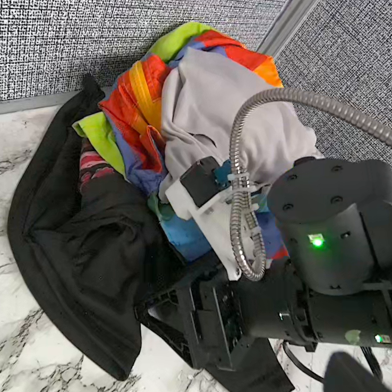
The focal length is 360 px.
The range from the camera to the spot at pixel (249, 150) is 0.372 m.
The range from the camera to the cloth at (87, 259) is 0.324 m.
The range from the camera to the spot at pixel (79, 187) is 0.341 m.
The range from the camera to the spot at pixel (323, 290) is 0.222 m.
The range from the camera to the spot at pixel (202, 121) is 0.374 m.
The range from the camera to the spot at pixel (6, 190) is 0.363 m.
